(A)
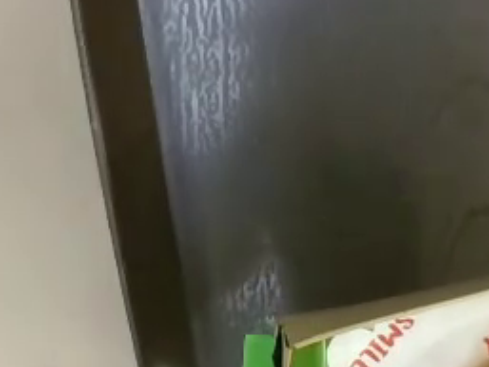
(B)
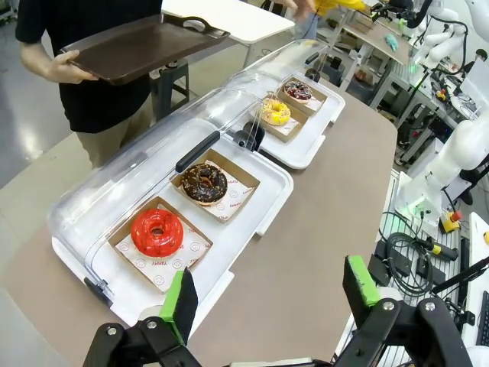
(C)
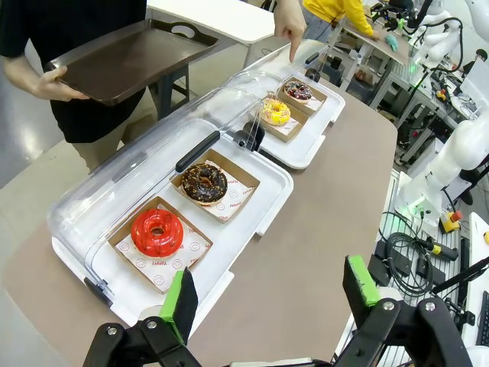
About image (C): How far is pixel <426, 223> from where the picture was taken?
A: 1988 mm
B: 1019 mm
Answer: B: 1019 mm
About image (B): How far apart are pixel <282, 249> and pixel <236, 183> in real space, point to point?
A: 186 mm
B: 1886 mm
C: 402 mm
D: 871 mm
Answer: A: 186 mm
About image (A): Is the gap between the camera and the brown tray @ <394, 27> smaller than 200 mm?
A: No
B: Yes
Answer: A: No
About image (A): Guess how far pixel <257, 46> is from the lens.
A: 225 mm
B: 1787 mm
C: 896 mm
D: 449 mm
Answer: D: 449 mm
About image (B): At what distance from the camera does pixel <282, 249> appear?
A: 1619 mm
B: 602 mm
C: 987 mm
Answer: B: 602 mm
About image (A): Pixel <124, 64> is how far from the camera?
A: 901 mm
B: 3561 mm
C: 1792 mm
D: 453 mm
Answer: D: 453 mm
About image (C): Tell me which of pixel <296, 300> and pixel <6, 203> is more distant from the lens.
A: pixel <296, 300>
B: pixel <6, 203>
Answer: B: pixel <6, 203>
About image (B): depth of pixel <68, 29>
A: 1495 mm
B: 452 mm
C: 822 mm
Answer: B: 452 mm
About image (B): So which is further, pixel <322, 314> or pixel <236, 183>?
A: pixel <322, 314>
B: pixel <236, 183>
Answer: B: pixel <236, 183>
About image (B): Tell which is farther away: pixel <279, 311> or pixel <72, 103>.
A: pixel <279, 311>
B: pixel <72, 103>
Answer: B: pixel <72, 103>
